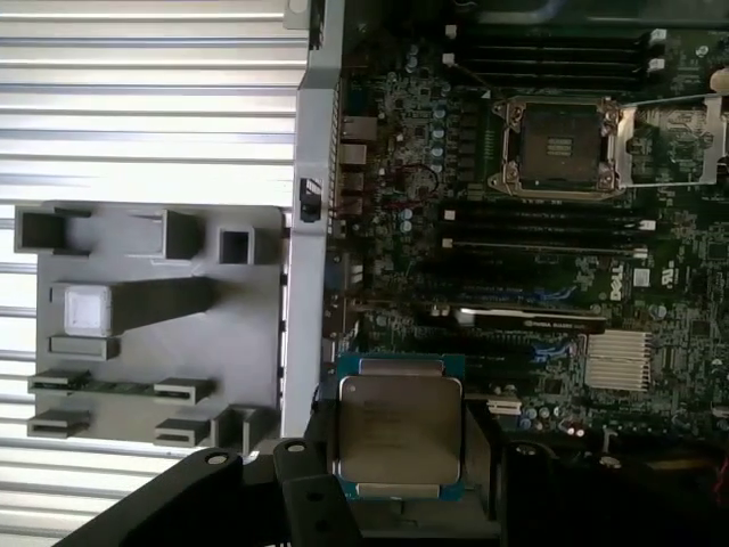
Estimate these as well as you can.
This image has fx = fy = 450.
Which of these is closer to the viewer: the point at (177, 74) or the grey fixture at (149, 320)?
grey fixture at (149, 320)
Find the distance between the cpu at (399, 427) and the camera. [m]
0.157
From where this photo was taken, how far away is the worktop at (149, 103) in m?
0.386
